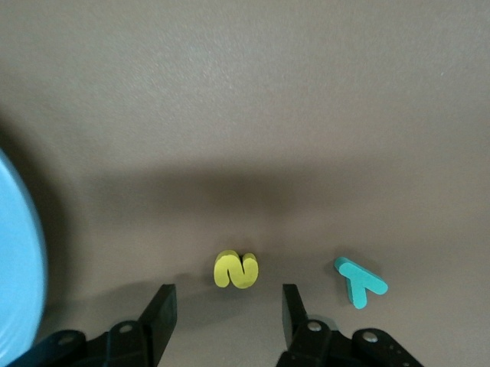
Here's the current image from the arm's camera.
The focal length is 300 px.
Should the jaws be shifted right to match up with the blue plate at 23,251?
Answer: no
